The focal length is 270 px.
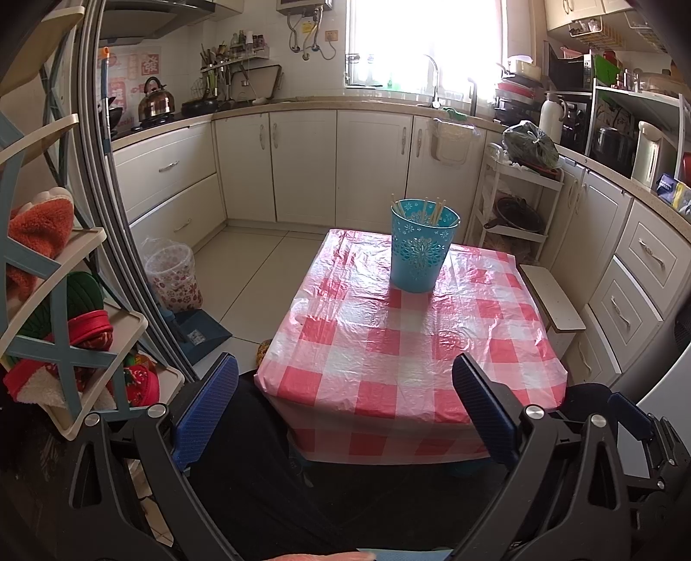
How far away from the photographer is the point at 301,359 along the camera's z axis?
1.277ft

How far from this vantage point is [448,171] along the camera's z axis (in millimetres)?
1172

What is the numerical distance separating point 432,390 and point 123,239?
0.67m

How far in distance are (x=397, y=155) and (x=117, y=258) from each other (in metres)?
1.22

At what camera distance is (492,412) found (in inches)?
2.87

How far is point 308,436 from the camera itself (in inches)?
14.19

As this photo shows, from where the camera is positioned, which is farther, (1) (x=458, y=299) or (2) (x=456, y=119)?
(2) (x=456, y=119)

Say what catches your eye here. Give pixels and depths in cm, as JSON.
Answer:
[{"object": "pale tiled floor", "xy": [258, 267], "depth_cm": 132.0}, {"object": "blue perforated bin", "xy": [421, 245], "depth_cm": 45.6}, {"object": "counter", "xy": [410, 345], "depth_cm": 42.1}]

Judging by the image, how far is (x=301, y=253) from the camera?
141.8 centimetres

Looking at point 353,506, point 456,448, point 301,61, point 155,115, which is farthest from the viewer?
point 301,61

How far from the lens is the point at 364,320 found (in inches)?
18.39

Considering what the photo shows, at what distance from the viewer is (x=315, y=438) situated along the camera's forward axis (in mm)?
360

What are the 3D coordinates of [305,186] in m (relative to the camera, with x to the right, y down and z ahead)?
(-0.206, -0.517, 1.388)

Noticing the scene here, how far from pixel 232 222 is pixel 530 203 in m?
1.80

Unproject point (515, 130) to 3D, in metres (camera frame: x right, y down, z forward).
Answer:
(0.725, -0.633, 0.815)

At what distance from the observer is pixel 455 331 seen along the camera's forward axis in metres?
0.45

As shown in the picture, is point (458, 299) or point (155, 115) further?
point (155, 115)

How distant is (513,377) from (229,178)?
5.398 feet
